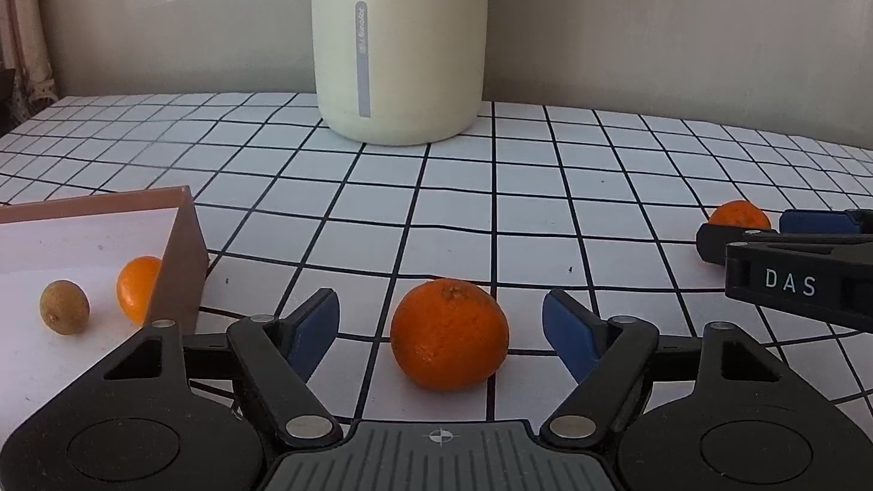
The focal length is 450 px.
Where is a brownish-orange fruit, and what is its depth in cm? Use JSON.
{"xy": [449, 329], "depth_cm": 14.5}
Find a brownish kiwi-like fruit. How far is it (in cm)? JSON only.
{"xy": [66, 309], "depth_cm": 14.3}
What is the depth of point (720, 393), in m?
0.062
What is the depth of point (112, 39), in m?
0.443
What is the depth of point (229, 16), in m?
0.423
